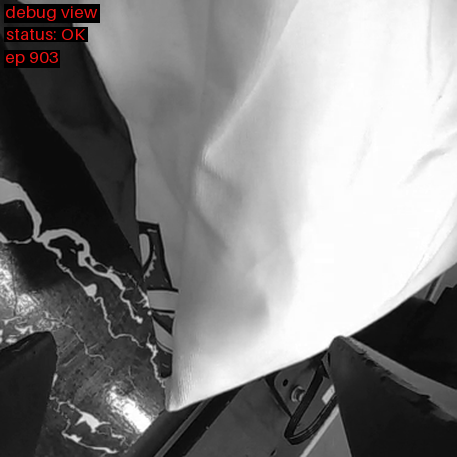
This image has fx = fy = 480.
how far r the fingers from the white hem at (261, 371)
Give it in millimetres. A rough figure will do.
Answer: Around 40 millimeters.
